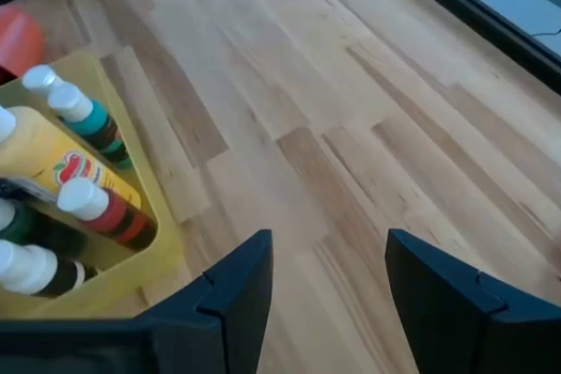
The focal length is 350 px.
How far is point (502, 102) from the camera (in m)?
0.359
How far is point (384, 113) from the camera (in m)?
0.368
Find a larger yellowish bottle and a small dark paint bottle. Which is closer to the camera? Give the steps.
Larger yellowish bottle: pixel (22, 149), depth ~ 22.2 cm
Small dark paint bottle: pixel (98, 207), depth ~ 25.3 cm
Depths: 22.2 < 25.3
Closer: larger yellowish bottle
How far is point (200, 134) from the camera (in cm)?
38.2
